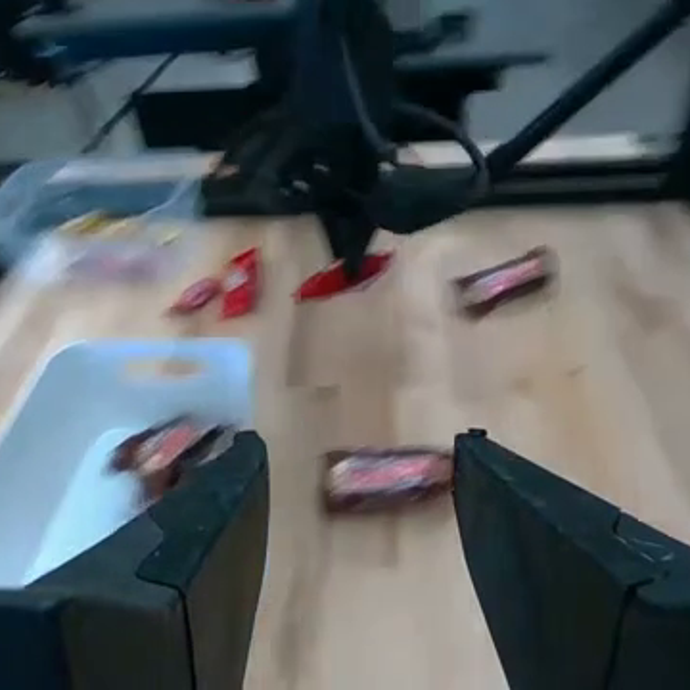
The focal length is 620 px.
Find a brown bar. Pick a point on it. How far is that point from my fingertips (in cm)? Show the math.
Where the fingertips would meet: at (363, 459), depth ≈ 11.0 cm
Brown bar: at (388, 476), depth ≈ 38.3 cm
Forward = object depth - fingertip depth = 38.3 - 11.0 = 27.3 cm
Right of the fingertips ≈ 4.0 cm
Down from the fingertips ≈ 5.8 cm
Total distance = √(forward² + right² + down²) = √(27.3² + 4.0² + 5.8²) = 28.2 cm
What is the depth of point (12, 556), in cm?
36.3
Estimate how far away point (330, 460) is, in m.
0.399
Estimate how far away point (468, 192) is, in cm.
42.1
